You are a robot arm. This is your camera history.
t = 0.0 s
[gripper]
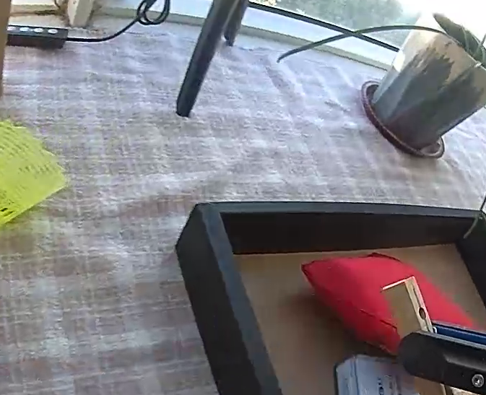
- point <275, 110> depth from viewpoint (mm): 440
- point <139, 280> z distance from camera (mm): 263
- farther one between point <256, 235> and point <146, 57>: point <146, 57>
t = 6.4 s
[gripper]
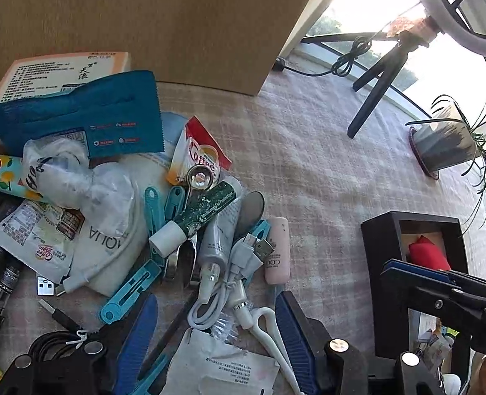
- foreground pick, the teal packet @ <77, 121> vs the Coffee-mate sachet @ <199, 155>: teal packet
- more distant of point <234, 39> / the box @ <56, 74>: point <234, 39>
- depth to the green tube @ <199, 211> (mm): 154
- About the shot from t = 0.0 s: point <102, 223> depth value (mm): 281
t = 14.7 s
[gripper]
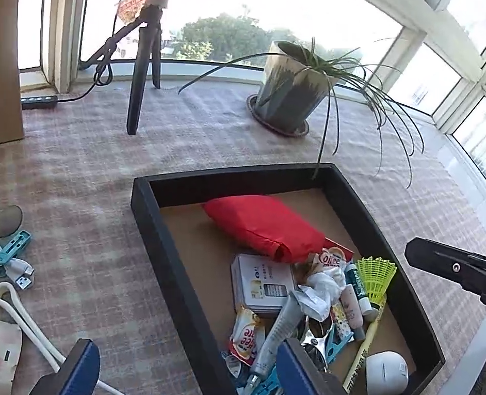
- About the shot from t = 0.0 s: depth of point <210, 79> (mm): 430
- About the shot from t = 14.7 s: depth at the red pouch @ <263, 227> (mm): 331
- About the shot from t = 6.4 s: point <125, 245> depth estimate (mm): 144
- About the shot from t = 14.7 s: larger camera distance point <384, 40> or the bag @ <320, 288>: point <384, 40>
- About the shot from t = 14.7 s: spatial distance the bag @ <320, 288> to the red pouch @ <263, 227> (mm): 90
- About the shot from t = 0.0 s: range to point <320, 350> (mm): 284
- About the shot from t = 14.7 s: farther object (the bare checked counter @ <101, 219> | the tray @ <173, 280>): bare checked counter
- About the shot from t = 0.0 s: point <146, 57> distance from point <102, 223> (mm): 203
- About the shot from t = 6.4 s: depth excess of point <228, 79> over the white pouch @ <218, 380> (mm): 121
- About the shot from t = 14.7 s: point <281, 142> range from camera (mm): 569
